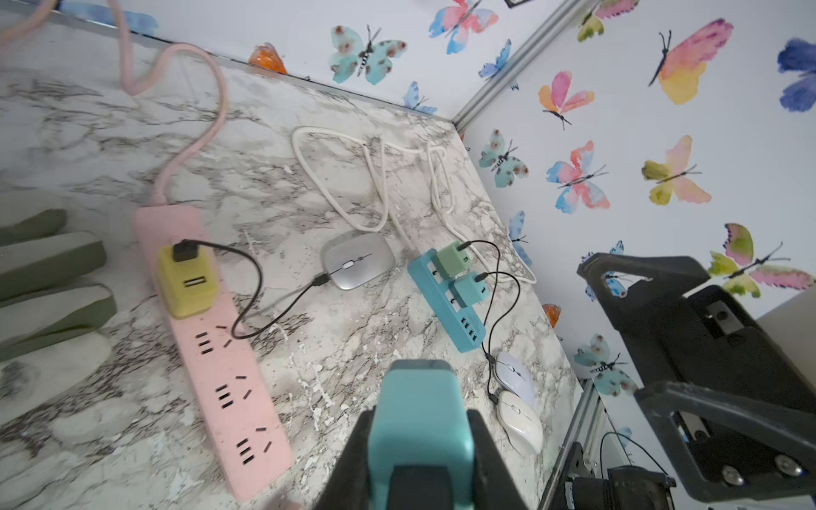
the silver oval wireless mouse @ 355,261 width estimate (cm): 5.7
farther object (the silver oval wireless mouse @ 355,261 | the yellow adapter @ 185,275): silver oval wireless mouse
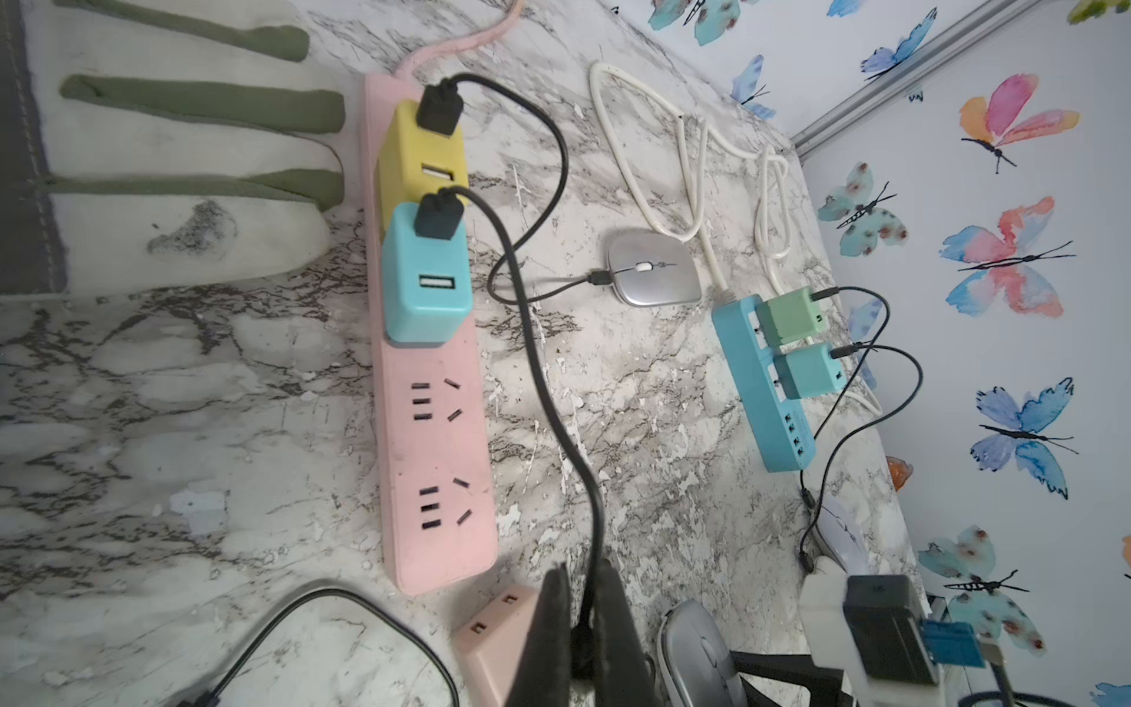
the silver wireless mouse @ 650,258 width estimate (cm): 6.0
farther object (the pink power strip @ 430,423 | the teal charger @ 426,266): pink power strip
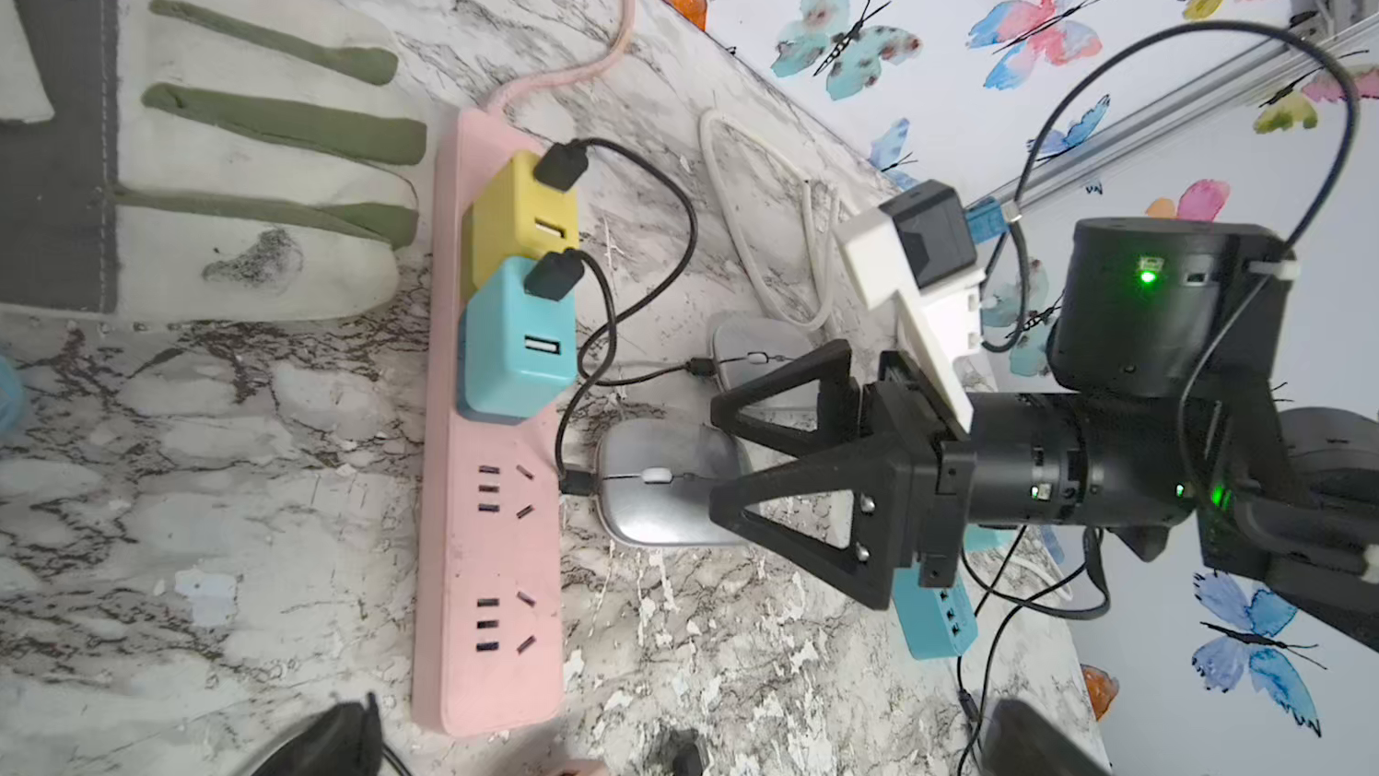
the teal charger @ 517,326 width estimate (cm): 3.8
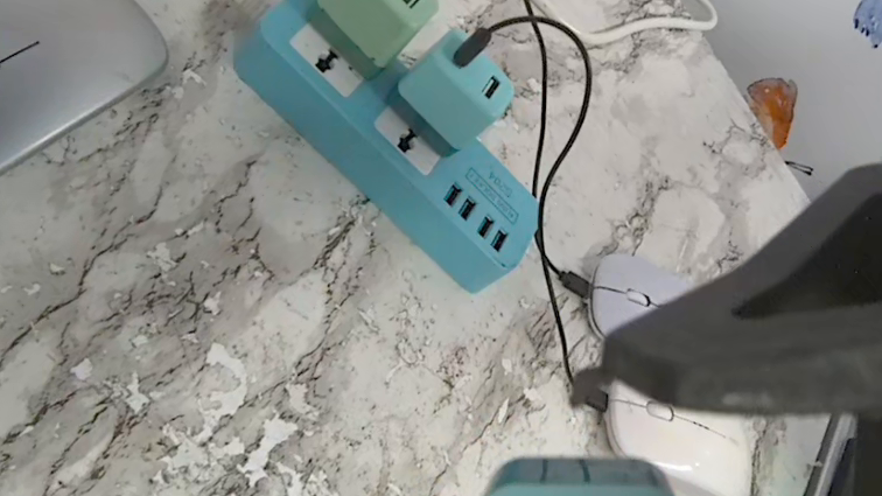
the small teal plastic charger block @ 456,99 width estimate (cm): 4.4
